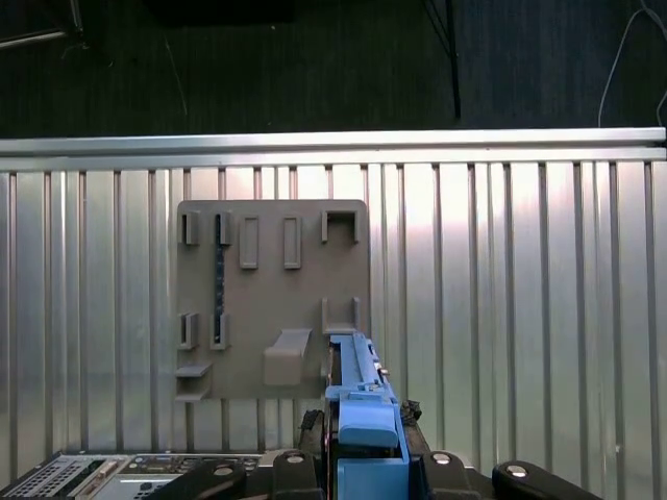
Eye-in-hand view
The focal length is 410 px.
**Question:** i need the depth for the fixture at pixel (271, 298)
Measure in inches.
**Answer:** 17.4in

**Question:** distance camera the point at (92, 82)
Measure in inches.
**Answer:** 49.3in

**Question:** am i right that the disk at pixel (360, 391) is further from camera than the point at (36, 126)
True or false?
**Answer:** False

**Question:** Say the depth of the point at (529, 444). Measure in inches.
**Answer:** 17.7in

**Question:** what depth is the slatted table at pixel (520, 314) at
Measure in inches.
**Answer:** 17.8in

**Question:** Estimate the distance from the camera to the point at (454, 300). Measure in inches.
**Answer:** 17.8in

